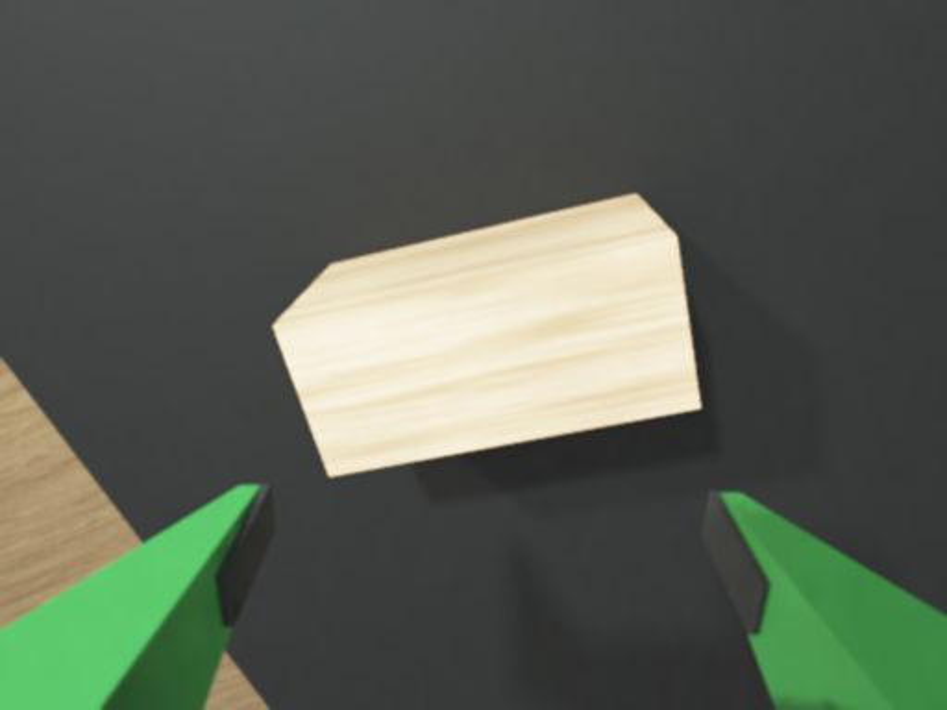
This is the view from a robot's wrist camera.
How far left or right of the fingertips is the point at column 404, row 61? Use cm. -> Left: 2.4 cm.
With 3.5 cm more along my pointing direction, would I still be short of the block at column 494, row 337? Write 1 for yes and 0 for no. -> 1
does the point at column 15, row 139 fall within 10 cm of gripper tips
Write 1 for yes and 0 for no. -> 0
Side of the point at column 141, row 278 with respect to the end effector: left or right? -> Left.
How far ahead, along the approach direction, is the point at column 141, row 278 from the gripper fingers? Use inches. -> Approx. 5.0 in.
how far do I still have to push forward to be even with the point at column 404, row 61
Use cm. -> Approx. 12.3 cm.
